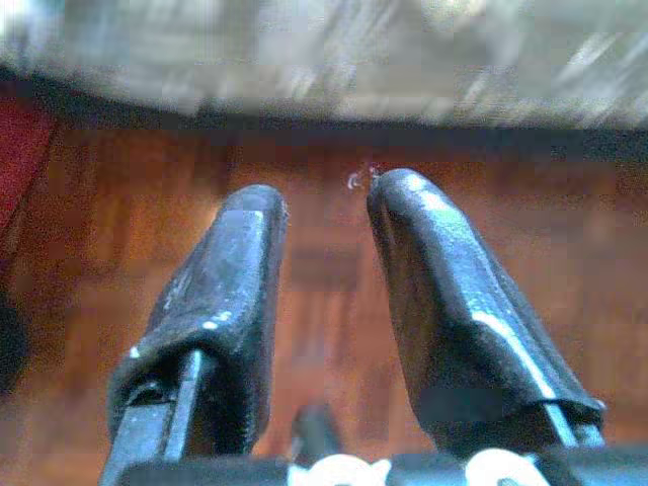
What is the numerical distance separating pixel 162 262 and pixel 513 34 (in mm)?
686

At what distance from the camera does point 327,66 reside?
0.490 metres

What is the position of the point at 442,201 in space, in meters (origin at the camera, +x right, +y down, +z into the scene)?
(0.023, -0.006, 0.075)

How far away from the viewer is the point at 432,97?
20.98 inches

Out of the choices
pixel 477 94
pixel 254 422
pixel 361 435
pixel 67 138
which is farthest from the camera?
pixel 67 138

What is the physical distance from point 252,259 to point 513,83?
0.524 meters

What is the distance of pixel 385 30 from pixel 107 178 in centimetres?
64.4

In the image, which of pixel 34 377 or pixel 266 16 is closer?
pixel 266 16

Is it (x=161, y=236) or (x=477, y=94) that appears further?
(x=161, y=236)

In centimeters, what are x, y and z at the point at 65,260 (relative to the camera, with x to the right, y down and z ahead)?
(-51.7, 5.5, 82.5)

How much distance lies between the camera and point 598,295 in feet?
2.670

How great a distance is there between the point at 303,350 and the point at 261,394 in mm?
669

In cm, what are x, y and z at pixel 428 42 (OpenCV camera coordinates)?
(11.6, -20.4, 43.3)

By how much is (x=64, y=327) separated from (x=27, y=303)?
0.295 feet

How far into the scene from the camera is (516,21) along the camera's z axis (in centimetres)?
39.5

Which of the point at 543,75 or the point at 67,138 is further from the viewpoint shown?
the point at 67,138

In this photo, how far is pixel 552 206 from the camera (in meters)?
0.827

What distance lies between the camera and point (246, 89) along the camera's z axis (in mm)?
549

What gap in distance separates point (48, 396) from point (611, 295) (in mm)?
1148

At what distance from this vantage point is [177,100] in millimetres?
617

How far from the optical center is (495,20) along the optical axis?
15.52 inches

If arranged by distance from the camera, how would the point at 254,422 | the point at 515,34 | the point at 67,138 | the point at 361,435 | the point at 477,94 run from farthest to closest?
the point at 67,138
the point at 361,435
the point at 477,94
the point at 515,34
the point at 254,422

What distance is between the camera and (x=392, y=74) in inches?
19.41
